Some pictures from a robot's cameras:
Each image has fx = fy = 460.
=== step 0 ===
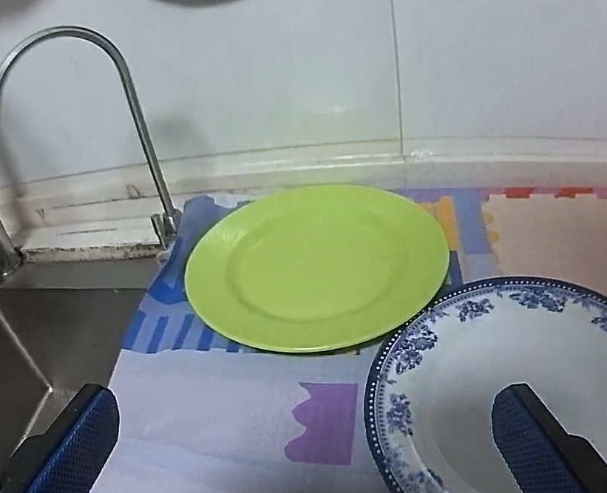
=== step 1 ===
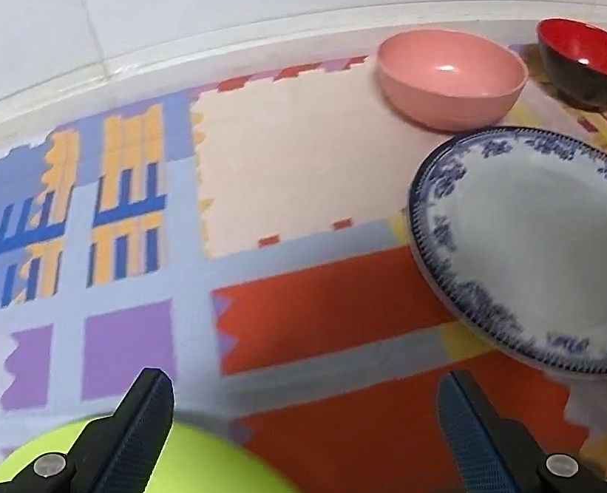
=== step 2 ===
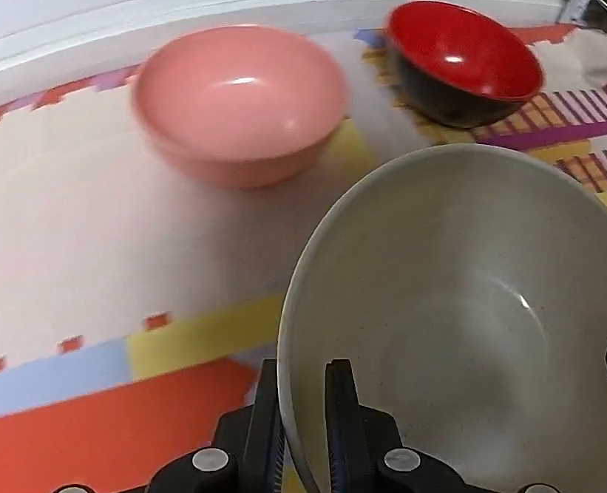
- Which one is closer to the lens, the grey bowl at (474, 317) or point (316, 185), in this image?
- the grey bowl at (474, 317)
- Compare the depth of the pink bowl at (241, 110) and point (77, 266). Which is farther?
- the pink bowl at (241, 110)
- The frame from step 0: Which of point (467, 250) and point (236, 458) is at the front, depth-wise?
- point (236, 458)
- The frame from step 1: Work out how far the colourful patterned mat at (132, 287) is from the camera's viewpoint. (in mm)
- ~285 millimetres
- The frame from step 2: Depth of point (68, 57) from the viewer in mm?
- ~286 millimetres
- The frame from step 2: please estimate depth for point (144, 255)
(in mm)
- ~246 millimetres
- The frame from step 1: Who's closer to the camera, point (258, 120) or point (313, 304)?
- point (313, 304)
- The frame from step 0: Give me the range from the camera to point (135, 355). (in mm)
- ~336 millimetres
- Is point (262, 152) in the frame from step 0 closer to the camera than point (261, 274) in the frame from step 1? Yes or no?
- no
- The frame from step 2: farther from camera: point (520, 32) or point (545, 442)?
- point (520, 32)
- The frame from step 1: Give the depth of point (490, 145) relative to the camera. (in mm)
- ~332 millimetres
